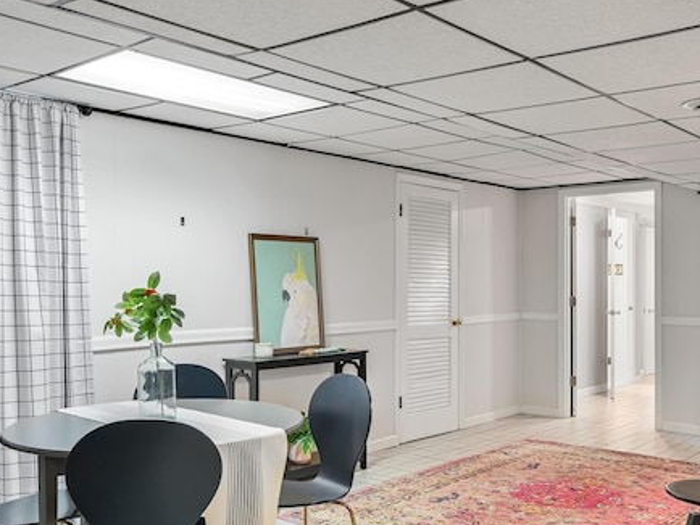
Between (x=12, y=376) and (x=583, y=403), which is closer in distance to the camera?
(x=12, y=376)

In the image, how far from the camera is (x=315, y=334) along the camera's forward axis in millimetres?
5690

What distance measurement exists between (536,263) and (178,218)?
431cm

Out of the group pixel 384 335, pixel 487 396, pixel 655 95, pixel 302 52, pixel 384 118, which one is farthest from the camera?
pixel 487 396

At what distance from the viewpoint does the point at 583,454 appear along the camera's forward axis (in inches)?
240

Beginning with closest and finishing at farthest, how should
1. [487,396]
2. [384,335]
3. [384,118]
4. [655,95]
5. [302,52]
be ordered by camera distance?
1. [302,52]
2. [655,95]
3. [384,118]
4. [384,335]
5. [487,396]

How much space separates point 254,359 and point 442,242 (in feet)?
8.68

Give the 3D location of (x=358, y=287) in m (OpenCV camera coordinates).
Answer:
(0.07, 0.20, 6.19)

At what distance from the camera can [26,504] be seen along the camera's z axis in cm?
313

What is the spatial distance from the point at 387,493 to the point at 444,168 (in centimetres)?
280

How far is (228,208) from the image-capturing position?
520 cm

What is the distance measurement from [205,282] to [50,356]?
1150mm

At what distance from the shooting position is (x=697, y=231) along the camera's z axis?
277 inches

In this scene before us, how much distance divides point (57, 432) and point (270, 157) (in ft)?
9.49

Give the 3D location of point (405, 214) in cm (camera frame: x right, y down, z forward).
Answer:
(47, -40, 665)

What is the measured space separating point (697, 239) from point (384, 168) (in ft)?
9.61

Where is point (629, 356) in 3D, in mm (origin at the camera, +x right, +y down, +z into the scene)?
(3715, 1253, 10384)

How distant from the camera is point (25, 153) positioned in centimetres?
411

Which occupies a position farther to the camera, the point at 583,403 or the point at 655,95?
the point at 583,403

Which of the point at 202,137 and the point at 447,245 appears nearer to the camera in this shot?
the point at 202,137

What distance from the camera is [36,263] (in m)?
4.12

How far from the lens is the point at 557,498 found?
4.87 metres

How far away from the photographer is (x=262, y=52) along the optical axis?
328 cm
